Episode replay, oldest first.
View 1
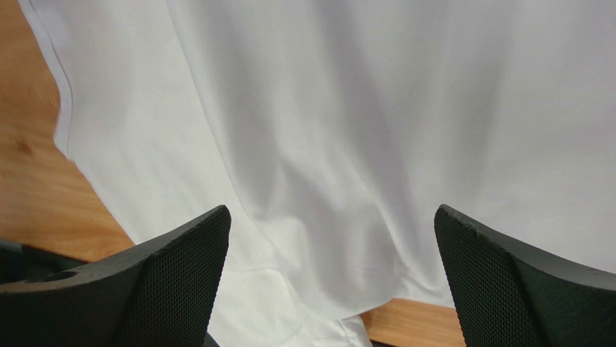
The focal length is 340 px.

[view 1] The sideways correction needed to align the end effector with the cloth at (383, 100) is 28mm right.
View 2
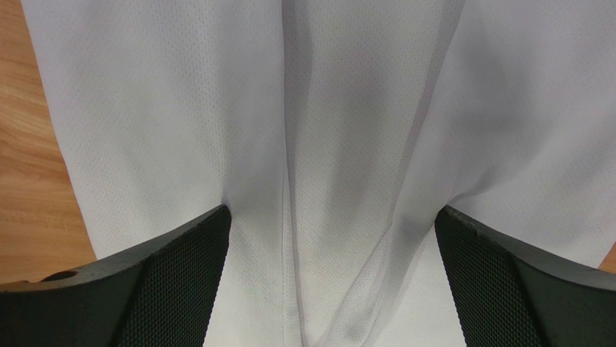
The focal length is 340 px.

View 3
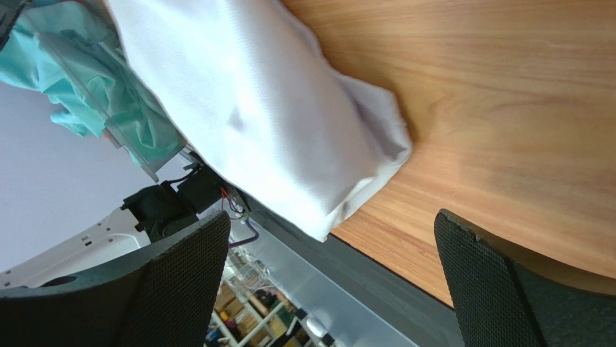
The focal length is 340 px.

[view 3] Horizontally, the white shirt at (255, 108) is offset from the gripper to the left.
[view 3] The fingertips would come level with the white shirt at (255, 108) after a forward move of 46mm.
